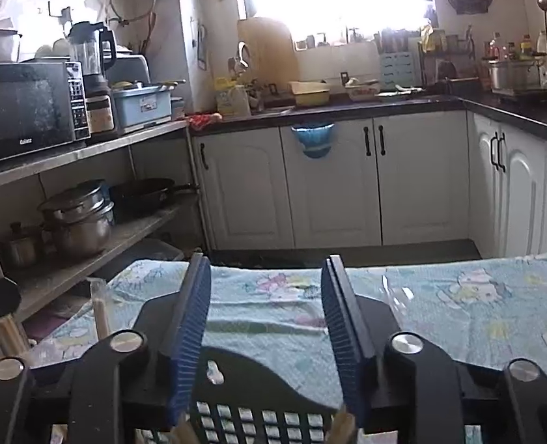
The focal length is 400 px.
Measured point to point, pixel (298, 8) and the caddy @ (269, 431) are 235 cm apart.
The distance from the camera to the caddy @ (269, 431) is 24 cm.
In the comparison between pixel (275, 15) and pixel (53, 41), the closer to the camera is pixel (53, 41).
Measured from the camera, the closer of pixel (21, 155) and pixel (437, 371) is pixel (437, 371).
The photo places pixel (298, 8) at a depth of 212 cm.
Seen from the camera, of pixel (450, 374) and pixel (524, 299) the further one is pixel (524, 299).
A straight line from pixel (524, 299) to pixel (450, 374) would be 49 cm long.
